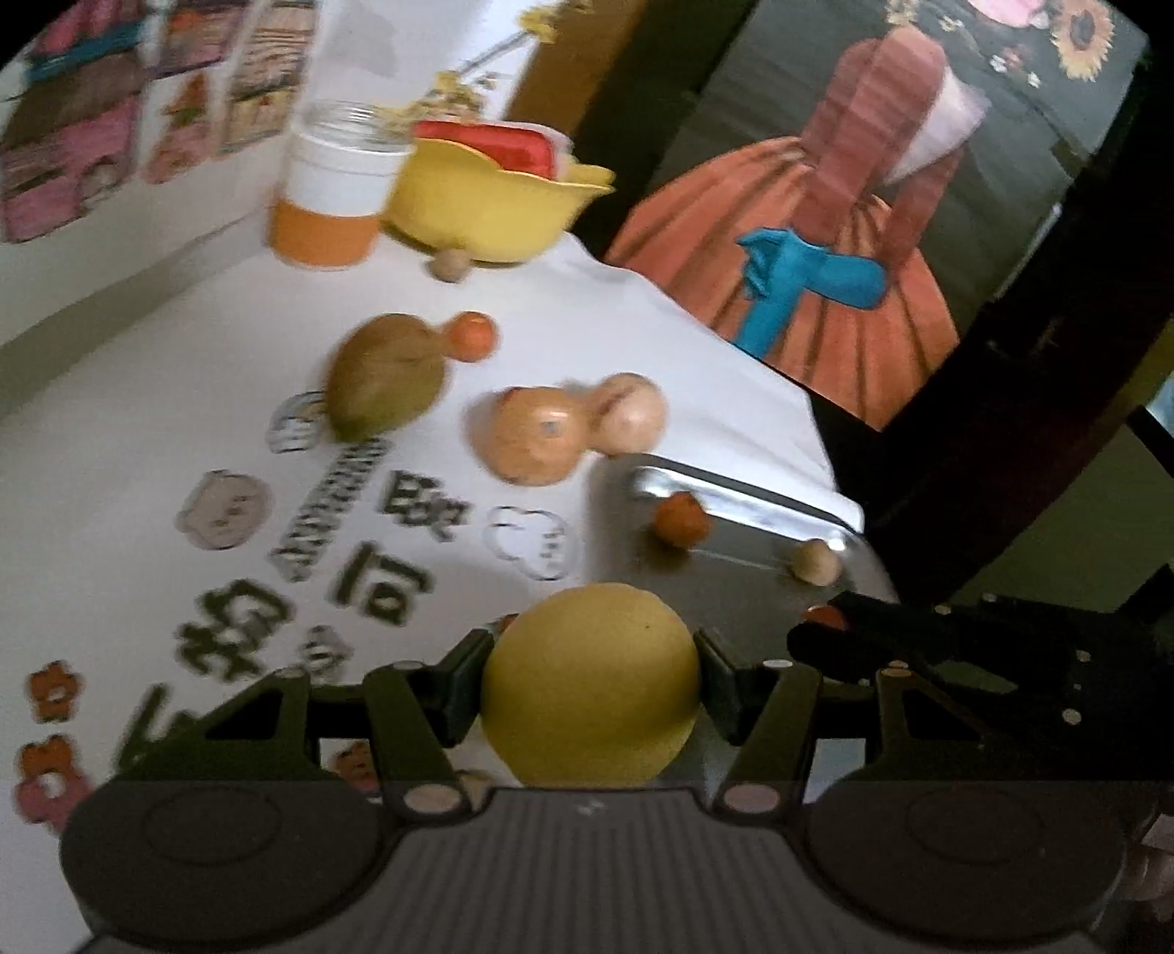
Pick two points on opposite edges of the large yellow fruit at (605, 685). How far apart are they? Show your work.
Actual size ≈ 5.2 cm
Edge pixels: (482, 685), (698, 685)
Apparent size = 698 − 482 = 216 px
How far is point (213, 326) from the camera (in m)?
0.231
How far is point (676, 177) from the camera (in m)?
0.670
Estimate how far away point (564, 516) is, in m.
0.260
